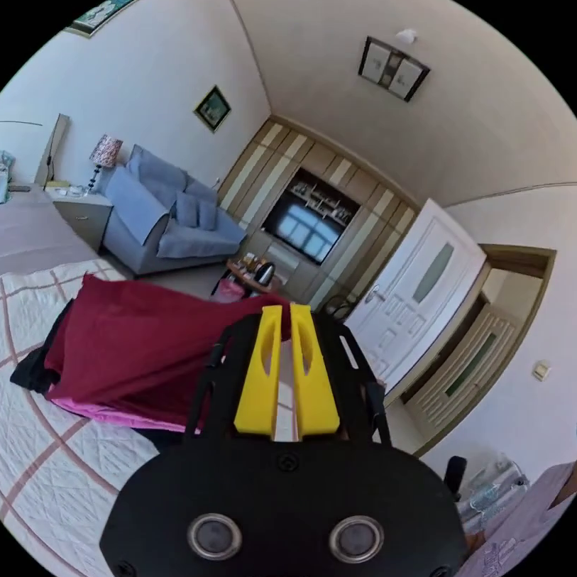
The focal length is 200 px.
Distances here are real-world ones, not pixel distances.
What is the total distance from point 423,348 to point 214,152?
348.5cm

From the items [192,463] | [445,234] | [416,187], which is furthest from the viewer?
[416,187]

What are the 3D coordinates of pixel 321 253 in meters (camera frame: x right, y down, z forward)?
(0.558, -0.586, 3.310)

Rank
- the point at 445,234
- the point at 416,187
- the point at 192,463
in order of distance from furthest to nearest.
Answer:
the point at 416,187
the point at 445,234
the point at 192,463

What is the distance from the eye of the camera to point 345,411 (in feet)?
0.20

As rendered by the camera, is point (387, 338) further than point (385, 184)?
No

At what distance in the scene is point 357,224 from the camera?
10.414ft

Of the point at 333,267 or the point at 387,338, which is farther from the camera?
the point at 333,267

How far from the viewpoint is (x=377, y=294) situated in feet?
5.42

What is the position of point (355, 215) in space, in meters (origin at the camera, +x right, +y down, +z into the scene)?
(1.130, -1.237, 3.158)

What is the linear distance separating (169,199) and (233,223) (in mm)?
1221

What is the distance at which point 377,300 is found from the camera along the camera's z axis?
5.437ft

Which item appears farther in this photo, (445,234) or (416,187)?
(416,187)

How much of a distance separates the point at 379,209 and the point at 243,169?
2.38 metres

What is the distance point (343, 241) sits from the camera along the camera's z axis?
3221 mm

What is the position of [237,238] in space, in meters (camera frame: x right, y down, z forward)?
(-0.758, -0.765, 2.900)

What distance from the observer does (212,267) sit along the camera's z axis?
2551mm

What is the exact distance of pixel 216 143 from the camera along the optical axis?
228.0cm

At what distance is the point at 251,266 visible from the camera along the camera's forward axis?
1.97 meters

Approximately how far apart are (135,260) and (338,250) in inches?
112.11

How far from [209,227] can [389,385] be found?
288.8 centimetres

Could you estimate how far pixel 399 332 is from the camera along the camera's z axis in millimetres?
1645

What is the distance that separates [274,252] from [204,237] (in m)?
1.41
